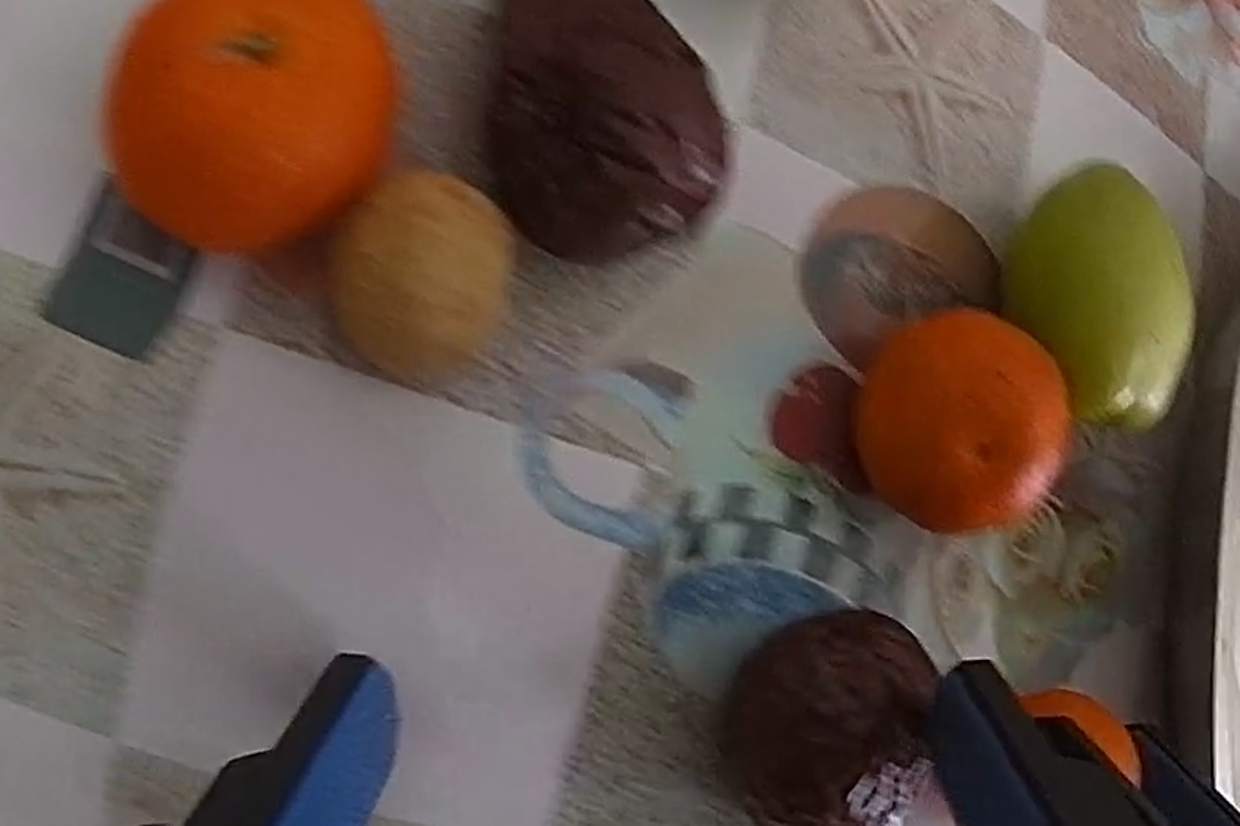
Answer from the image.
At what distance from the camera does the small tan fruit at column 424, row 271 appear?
4.2 inches.
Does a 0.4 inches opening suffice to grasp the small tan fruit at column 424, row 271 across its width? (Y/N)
N.
